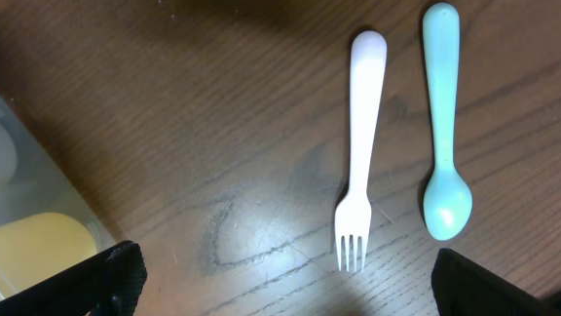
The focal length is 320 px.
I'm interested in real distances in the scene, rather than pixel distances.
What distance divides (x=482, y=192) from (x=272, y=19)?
18.6cm

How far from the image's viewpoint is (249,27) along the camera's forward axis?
195mm

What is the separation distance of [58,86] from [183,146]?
0.088 metres

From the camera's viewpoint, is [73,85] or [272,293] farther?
[272,293]

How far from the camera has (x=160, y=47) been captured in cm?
19.8

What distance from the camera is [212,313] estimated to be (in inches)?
9.66

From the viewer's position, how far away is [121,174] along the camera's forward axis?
0.218 metres

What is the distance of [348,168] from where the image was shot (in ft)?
0.711

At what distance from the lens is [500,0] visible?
190mm

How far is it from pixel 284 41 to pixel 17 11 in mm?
166

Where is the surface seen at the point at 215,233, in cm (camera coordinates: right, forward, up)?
(-4.7, 22.9, -5.4)

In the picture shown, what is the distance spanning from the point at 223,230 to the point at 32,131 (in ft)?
0.475

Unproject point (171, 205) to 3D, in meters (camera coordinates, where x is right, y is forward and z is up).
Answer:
(-0.077, 0.224, -0.033)

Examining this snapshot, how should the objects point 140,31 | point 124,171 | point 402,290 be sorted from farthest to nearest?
1. point 402,290
2. point 124,171
3. point 140,31

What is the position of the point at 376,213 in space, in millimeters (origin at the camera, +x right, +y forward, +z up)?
(68, 224, -39)

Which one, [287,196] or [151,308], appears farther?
[151,308]

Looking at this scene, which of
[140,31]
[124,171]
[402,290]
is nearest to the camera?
[140,31]

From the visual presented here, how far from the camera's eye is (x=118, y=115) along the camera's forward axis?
0.209 meters

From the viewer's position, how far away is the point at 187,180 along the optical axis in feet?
0.720

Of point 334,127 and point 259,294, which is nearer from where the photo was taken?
point 334,127

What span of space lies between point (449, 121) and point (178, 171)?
0.601 ft

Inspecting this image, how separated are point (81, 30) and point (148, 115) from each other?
0.065 m

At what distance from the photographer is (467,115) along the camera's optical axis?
0.207 metres
